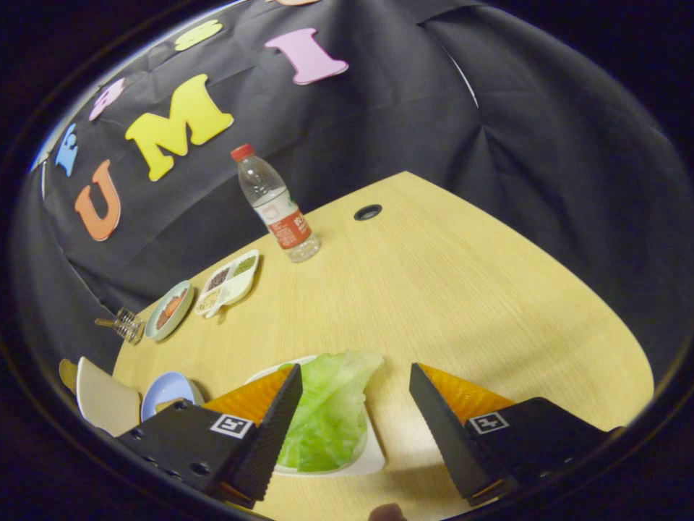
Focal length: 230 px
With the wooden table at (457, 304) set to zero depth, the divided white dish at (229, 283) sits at two hundred twenty-nine millimetres.
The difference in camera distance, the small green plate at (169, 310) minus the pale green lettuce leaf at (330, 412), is three hundred eleven millimetres.
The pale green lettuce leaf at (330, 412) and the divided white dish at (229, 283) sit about three hundred sixty millimetres from each other.
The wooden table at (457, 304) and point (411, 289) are fifty-one millimetres apart.
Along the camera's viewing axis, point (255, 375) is two hundred seven millimetres out.
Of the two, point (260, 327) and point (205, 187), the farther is point (205, 187).
